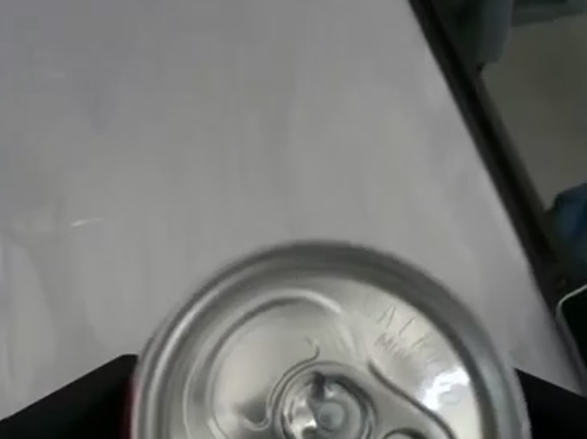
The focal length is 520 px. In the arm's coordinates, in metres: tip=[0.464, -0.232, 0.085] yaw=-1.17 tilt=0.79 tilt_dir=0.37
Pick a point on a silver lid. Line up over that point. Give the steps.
Silver lid: pixel (327, 412)
Where the gripper would land: (297, 375)
Offset right in the picture ~ 0.000 m
Offset up in the picture ~ -0.014 m
Picture right, in the arm's axes = (cos(yaw), sin(yaw)) = (cos(-1.17), sin(-1.17)) = (0.390, -0.921)
Picture up, in the arm's axes = (-sin(yaw), cos(yaw)) = (0.921, 0.390)
Move = offset right * picture right + offset up * picture up = 0.000 * (0.390, -0.921) + (-0.014) * (0.921, 0.390) = (-0.013, -0.005) m
Goal = tip + move = (0.464, -0.232) + (-0.013, -0.005) = (0.451, -0.237) m
Length of the move = sqrt((-0.013)**2 + (-0.005)**2) = 0.014 m
Lined up before the move (within 0.02 m)? 0.014 < 0.02, so yes
